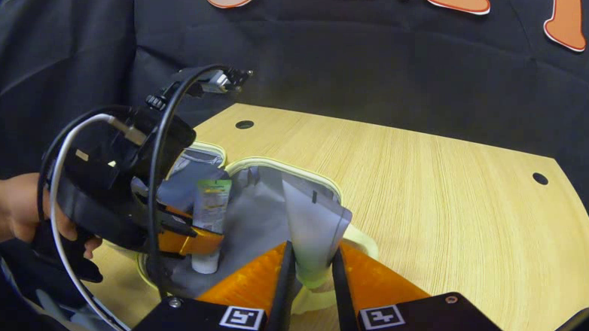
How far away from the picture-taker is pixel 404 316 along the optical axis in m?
0.063

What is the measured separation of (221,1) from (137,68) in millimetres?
464

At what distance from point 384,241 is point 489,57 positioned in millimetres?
508

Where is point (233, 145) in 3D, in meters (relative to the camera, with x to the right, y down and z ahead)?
(-0.156, -0.055, 0.601)

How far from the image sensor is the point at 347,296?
0.090 meters

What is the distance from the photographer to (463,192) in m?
0.410

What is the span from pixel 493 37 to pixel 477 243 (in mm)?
491

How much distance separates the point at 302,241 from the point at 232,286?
1.95 inches

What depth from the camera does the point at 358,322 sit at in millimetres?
68

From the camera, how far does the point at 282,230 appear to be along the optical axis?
0.368 meters

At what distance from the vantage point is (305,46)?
21.75 inches

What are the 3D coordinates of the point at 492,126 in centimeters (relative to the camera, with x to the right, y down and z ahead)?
(52.7, -10.2, 47.9)

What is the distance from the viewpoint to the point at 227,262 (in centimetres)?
31.2

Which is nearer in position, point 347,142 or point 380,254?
point 380,254

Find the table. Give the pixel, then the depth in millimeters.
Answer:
(465, 218), 356 millimeters

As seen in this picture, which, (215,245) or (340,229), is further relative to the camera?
(215,245)

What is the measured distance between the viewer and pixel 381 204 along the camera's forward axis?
0.412 m

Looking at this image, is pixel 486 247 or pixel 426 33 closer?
pixel 486 247
